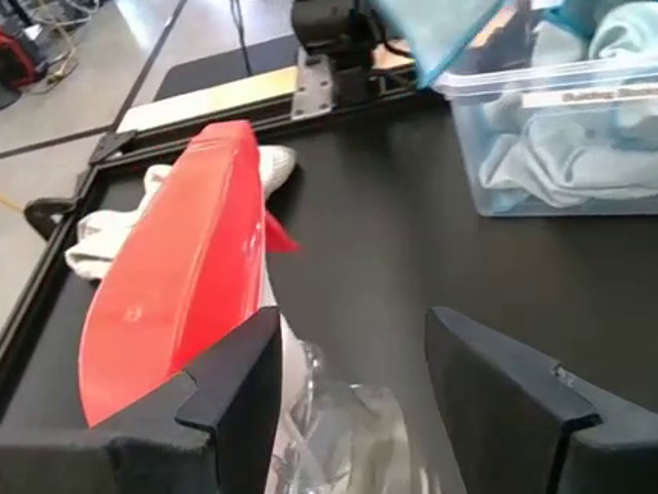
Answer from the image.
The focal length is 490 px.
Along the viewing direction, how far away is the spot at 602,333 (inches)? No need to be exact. 14
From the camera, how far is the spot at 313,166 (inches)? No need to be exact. 22
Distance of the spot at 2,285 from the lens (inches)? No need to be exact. 83
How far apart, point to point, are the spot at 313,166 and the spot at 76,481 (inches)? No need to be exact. 21
